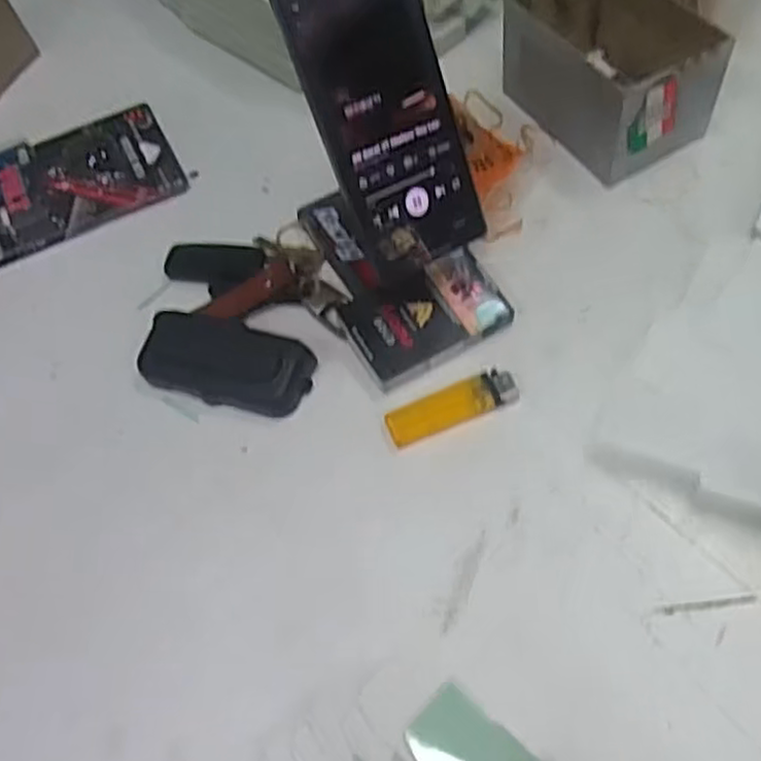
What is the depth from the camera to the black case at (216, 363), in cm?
46.3
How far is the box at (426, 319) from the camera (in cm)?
46.8
